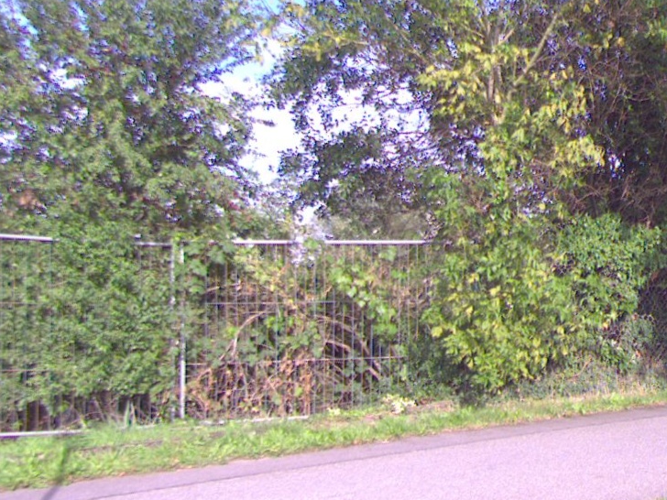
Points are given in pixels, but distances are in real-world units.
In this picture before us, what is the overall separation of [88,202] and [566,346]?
499 cm

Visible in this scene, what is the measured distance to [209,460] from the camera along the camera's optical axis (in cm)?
739

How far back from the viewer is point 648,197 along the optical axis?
12198mm

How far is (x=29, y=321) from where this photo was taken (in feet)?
30.7

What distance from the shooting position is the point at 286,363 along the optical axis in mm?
9915

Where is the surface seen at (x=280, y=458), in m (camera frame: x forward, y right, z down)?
(7.47, -0.40, 1.62)

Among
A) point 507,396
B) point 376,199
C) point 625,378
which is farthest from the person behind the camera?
point 376,199

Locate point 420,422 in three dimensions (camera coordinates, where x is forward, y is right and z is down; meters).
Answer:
(8.71, 0.84, 1.60)

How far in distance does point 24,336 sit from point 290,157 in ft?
13.5

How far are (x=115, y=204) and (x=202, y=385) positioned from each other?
1928mm

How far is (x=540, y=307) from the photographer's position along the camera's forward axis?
9774 millimetres

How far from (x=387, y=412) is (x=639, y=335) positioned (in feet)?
13.9

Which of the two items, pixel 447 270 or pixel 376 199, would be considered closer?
pixel 447 270

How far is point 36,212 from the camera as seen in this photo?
31.5 ft

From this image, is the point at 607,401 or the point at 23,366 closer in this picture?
the point at 23,366

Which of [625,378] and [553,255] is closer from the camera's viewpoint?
[553,255]

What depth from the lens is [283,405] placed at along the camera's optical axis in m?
10.1

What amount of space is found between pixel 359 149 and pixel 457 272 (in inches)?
117

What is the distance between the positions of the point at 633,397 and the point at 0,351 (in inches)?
266

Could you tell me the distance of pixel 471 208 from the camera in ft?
30.8

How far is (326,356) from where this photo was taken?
12.3 meters

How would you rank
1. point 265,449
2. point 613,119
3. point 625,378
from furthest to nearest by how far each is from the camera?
point 613,119, point 625,378, point 265,449

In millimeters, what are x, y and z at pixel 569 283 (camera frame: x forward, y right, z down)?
(10888, 2883, 380)
